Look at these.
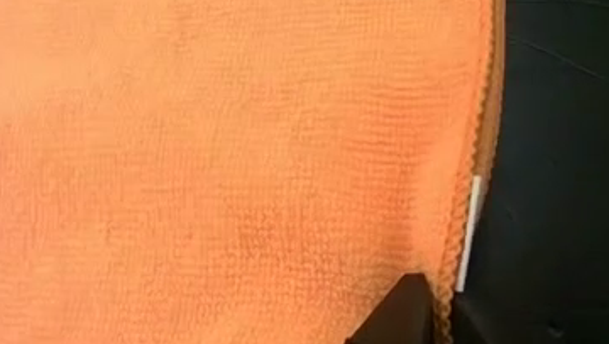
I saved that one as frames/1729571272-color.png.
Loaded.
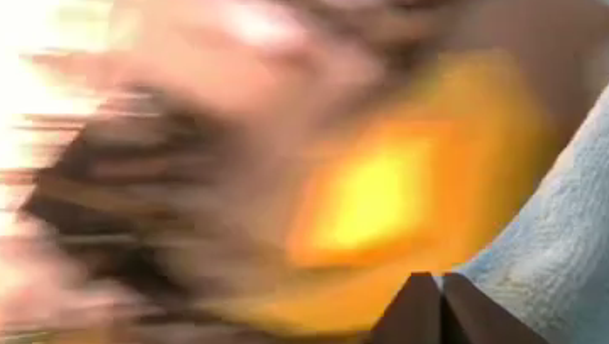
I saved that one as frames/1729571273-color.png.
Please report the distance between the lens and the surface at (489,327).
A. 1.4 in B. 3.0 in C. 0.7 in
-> B
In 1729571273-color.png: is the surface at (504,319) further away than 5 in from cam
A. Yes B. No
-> B
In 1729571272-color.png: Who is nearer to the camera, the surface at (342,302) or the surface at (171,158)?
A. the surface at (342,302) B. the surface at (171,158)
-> A
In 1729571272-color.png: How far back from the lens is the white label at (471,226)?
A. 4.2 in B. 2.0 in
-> A
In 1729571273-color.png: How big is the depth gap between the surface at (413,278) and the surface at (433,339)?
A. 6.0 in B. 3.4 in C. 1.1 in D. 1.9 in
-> C
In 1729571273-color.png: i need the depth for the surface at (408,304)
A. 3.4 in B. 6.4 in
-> A
